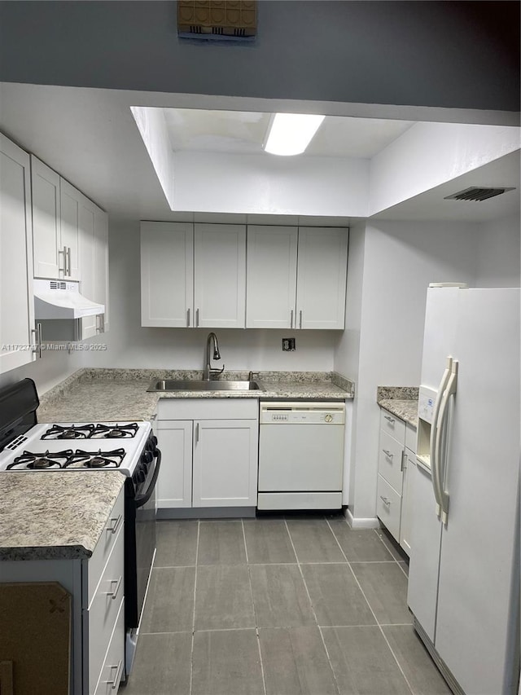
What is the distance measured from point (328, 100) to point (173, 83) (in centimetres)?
43

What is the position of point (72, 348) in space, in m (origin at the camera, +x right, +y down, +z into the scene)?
(-1.34, 0.01, 3.37)

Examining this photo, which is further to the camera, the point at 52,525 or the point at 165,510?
the point at 165,510

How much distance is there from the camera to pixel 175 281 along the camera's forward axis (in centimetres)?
360

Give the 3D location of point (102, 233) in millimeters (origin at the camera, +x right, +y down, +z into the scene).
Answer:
(-1080, -781, 3225)

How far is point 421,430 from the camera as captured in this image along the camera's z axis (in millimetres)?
2402

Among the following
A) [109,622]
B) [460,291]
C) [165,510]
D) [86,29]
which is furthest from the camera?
[165,510]

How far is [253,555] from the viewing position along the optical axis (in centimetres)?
301

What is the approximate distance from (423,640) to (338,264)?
8.26 feet

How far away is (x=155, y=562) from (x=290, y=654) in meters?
1.08

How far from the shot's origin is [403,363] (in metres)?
3.41

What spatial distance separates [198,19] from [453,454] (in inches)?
70.7

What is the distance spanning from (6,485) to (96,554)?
49 centimetres

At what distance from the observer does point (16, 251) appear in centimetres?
175

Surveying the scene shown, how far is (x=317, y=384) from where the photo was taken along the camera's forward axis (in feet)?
13.0

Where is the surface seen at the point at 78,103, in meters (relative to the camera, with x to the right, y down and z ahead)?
(-0.54, -0.73, 1.40)

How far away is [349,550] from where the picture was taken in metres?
3.11

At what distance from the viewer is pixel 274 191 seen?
321 cm

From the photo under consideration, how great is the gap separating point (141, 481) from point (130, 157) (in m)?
1.40

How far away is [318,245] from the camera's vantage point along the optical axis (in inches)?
145

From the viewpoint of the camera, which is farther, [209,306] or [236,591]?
[209,306]

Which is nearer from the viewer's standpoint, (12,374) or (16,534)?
(16,534)

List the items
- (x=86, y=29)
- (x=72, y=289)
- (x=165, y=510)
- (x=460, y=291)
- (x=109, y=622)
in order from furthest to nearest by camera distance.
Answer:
(x=165, y=510)
(x=72, y=289)
(x=460, y=291)
(x=109, y=622)
(x=86, y=29)
